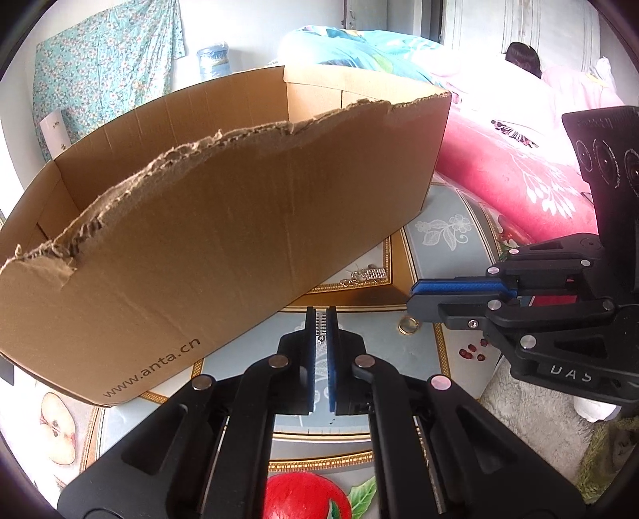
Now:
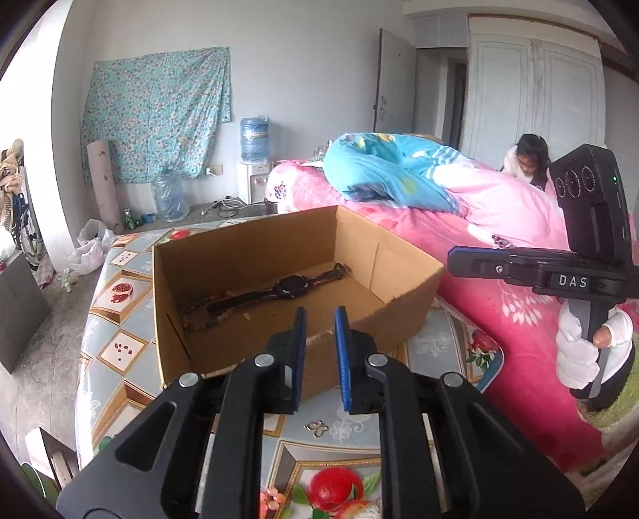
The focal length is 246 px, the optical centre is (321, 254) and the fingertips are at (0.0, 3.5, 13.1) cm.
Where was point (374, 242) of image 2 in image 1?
[338, 91]
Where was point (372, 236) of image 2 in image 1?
[334, 85]
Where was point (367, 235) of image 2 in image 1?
[327, 86]
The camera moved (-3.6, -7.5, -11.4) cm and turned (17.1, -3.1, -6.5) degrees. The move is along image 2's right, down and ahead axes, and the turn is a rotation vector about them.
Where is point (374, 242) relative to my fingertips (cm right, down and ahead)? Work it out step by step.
Match in image 1: (338, 91)
Lens distortion: too large to triangulate
Depth by eye ≈ 35.7 cm
Right of the camera ≈ 7.9 cm
Down from the camera ≈ -1.7 cm
From the fingertips = (right, down, depth) - fingertips = (7.9, -1.7, 35.7) - (0.0, 3.5, 13.1) = (7.9, -5.2, 22.6) cm
Would the fingertips close on that exact spot? no
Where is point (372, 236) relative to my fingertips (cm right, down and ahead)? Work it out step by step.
Match in image 1: (334, 85)
Lens distortion: too large to triangulate
Depth by eye ≈ 35.7 cm
Right of the camera ≈ 7.6 cm
Down from the camera ≈ -2.6 cm
From the fingertips = (right, down, depth) - fingertips = (7.6, -2.6, 35.7) - (0.0, 3.5, 13.1) = (7.6, -6.1, 22.6) cm
Would the fingertips close on that exact spot? no
